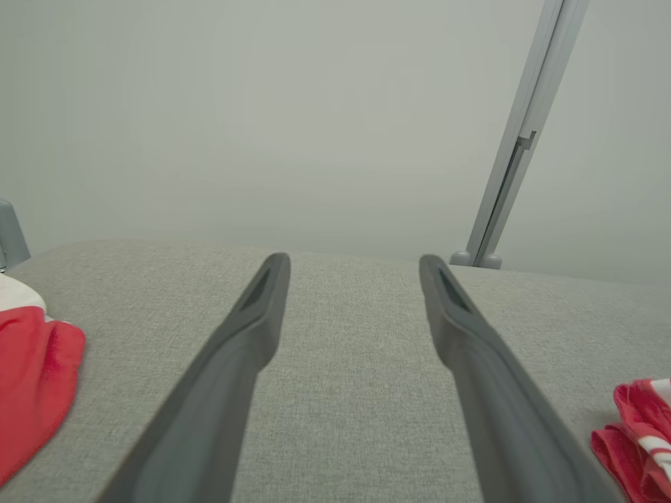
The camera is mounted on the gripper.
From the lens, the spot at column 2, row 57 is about 599 mm away.
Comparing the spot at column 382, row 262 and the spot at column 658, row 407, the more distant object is the spot at column 382, row 262.
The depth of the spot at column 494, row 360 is 68 mm.
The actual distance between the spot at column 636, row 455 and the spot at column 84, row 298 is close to 435 mm.
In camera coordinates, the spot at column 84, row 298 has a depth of 316 mm.
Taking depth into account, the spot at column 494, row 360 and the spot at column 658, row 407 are 216 mm apart.
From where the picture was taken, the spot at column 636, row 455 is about 189 mm away.
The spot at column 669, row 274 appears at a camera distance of 704 mm.
